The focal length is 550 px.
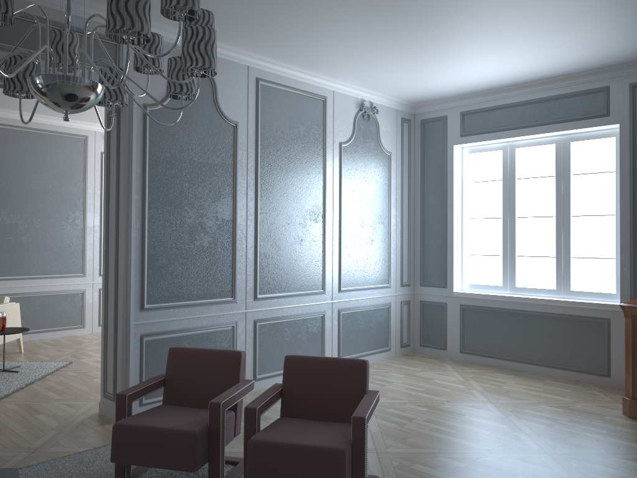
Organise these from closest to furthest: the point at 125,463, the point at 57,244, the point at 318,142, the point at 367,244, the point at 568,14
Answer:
the point at 125,463 < the point at 568,14 < the point at 318,142 < the point at 367,244 < the point at 57,244

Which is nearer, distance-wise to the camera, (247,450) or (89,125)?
(247,450)

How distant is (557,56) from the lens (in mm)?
4474

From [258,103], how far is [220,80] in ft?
1.27

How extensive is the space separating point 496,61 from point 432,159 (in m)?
1.57

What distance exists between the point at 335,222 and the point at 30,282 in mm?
4002

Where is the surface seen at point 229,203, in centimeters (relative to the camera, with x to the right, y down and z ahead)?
(-70, -21, 436)

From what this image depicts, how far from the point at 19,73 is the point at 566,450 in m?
3.44

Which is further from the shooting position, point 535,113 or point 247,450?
point 535,113

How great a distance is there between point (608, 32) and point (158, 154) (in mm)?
3331

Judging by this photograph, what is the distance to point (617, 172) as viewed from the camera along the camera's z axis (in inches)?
192

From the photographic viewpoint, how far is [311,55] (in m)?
4.50

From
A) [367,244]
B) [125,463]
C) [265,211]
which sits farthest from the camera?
[367,244]

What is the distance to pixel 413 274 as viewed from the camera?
20.2 ft

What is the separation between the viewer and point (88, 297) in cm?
720

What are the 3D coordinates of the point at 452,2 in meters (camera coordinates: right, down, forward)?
(0.85, -1.43, 3.48)

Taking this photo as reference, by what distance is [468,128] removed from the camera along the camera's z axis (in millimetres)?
5725

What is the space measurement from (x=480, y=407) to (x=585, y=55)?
115 inches

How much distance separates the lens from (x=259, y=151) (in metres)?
4.58

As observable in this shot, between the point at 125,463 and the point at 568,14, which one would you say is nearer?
the point at 125,463

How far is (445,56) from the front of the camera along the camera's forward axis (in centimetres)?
451

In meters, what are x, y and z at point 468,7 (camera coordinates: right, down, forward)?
(0.96, -1.43, 3.56)

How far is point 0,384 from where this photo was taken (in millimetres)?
4615
